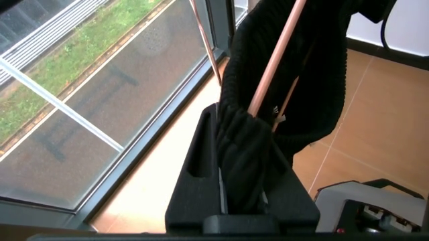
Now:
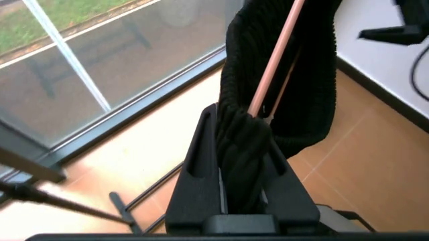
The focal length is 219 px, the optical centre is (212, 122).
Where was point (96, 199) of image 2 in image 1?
out of view
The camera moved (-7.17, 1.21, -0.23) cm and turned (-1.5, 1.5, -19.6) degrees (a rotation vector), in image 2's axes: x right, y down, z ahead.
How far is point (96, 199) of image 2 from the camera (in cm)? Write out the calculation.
Same point in image 1: out of view, so can't triangulate
Depth ~ 116.0 cm
